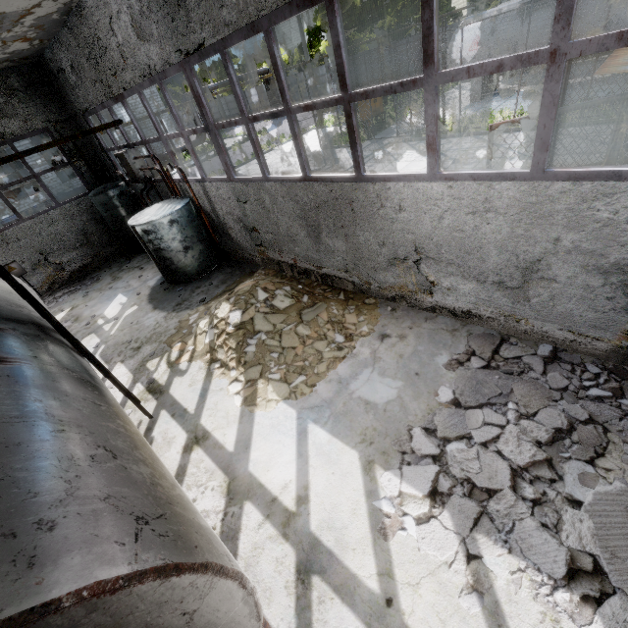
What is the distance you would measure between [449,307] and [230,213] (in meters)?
6.46

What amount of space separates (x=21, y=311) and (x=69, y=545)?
4.75 meters

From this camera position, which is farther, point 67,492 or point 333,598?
point 333,598

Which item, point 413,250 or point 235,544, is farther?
point 413,250

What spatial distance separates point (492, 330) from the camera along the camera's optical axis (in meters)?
5.56

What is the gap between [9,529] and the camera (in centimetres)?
148

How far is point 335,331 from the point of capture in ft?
21.5

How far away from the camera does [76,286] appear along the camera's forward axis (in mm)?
12555

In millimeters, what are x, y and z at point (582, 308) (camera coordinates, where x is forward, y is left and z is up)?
(4355, -3723, 75)

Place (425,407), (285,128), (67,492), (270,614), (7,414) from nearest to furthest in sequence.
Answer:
(67,492) < (7,414) < (270,614) < (425,407) < (285,128)

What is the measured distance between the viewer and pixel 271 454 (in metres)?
4.84

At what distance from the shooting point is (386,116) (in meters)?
21.6

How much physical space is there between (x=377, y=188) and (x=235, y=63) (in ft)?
204

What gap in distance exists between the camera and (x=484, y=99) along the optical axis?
19.2 metres

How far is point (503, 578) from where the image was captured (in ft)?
10.4

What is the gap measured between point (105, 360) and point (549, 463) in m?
9.22

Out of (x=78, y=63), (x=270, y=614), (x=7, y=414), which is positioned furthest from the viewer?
(x=78, y=63)

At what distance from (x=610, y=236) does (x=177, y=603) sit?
5280 millimetres

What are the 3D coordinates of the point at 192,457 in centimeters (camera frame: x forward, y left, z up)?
(517, 200, -237)

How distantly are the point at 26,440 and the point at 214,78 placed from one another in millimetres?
65783

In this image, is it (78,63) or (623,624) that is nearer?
(623,624)

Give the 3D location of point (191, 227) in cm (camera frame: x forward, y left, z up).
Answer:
(966, 376, 267)

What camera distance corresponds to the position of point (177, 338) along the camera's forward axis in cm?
793
